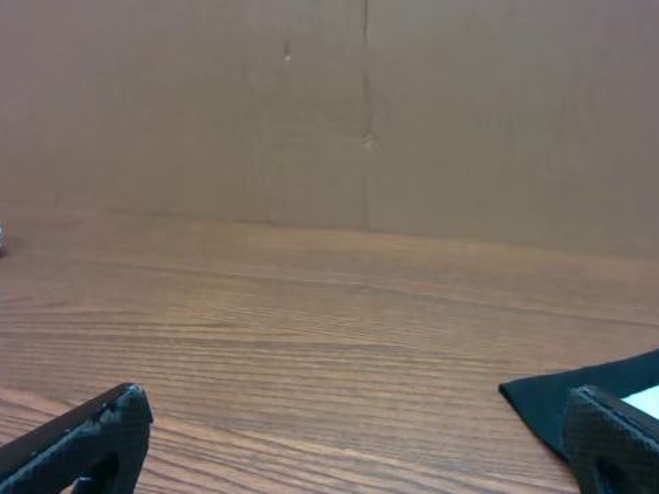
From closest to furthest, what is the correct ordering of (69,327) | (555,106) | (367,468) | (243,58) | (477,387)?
(367,468) < (477,387) < (69,327) < (555,106) < (243,58)

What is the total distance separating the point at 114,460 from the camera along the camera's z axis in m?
0.085

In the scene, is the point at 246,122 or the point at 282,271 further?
the point at 246,122

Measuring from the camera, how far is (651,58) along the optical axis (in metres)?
0.462

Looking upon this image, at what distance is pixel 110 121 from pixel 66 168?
0.127 metres

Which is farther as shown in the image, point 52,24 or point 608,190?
point 52,24

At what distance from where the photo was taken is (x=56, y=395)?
0.364 meters

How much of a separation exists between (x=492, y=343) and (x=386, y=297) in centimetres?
12.4

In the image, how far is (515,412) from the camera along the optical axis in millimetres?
331

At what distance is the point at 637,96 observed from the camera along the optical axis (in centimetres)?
48.1

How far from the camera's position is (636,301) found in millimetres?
463

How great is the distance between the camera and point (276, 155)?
62.5cm

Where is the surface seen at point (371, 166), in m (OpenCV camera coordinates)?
(0.057, -0.108, 0.598)

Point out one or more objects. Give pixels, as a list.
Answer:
- black garment [607,384]

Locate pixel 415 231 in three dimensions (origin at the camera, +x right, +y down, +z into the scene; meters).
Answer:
(0.122, -0.022, 0.623)

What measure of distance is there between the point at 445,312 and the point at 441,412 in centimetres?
13.9

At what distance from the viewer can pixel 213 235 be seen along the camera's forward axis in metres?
0.649

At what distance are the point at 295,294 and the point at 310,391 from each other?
0.504ft
